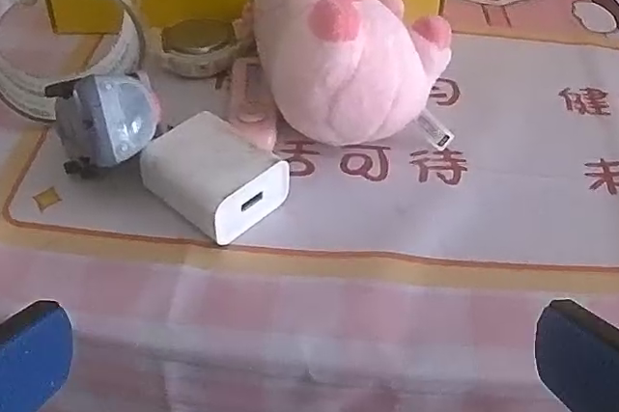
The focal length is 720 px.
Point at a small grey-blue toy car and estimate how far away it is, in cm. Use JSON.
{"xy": [108, 123], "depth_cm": 29.6}
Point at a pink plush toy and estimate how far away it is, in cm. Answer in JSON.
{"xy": [348, 54], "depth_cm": 30.8}
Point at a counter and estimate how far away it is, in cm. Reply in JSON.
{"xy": [517, 295], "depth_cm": 28.6}
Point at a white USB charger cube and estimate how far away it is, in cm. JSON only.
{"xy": [214, 191], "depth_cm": 29.3}
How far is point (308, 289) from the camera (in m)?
0.288
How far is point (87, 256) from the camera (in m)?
0.298
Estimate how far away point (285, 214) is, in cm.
32.1
